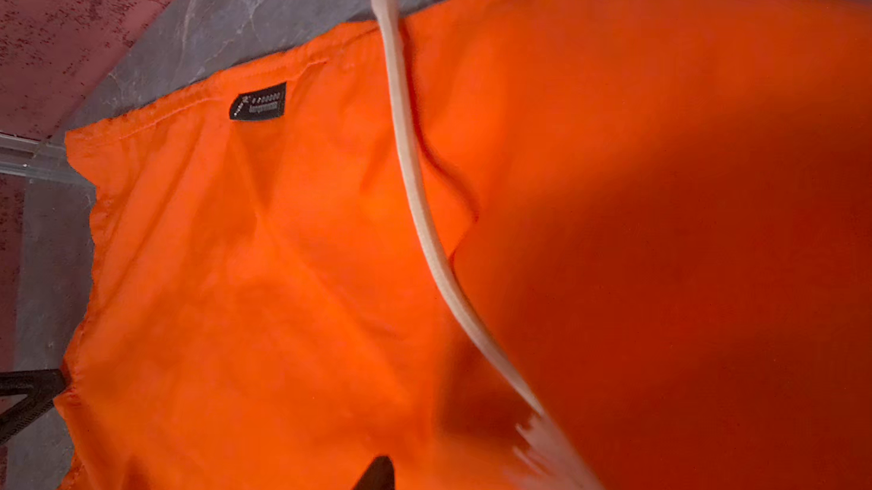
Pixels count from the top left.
Put a dot at the midpoint of the small black label seen at x=256, y=102 and the white drawstring seen at x=412, y=164: is the small black label seen at x=256, y=102 to the dot's left or right?
left
Suppose someone insists the small black label seen at x=256, y=102 is not farther from the camera than the white drawstring seen at x=412, y=164. Are they wrong or right?
wrong
From the camera's view, to sweep the small black label seen at x=256, y=102 away from the gripper, do you sweep to the right?
no
Suppose a lens blur is added that grows stronger with distance from the camera. Which of the small black label seen at x=256, y=102 or the white drawstring seen at x=412, y=164 would be more blurred?
the small black label
